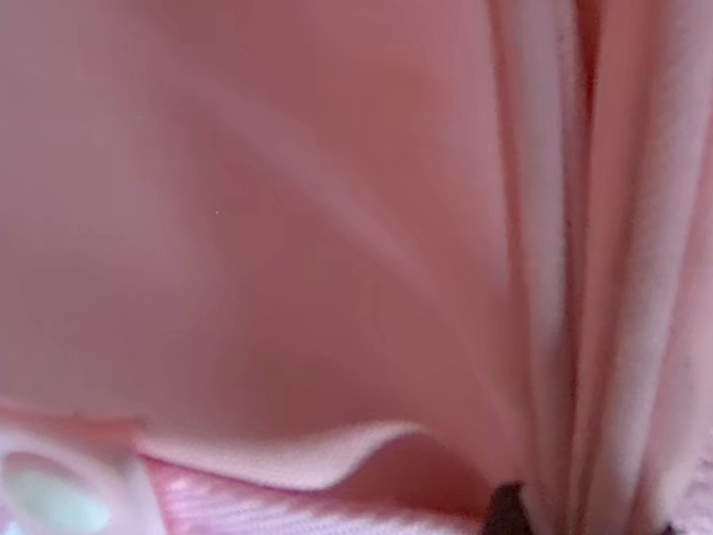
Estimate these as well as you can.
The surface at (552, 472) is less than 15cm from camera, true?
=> yes
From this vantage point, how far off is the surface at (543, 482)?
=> 8.2cm
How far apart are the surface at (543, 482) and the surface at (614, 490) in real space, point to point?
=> 0.8cm
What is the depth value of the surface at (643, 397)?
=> 6.7cm
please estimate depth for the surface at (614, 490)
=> 8.0cm
